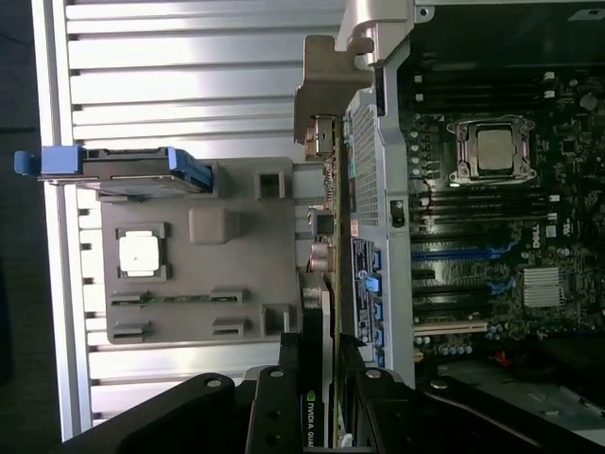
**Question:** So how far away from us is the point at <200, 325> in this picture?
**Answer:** 0.427 meters.

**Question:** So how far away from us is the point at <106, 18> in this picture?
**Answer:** 0.427 meters.

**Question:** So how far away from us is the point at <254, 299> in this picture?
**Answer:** 0.432 meters.

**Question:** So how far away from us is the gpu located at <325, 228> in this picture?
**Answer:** 0.148 meters.

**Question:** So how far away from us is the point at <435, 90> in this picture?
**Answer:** 0.413 meters.

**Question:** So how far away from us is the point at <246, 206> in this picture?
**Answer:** 0.429 meters.

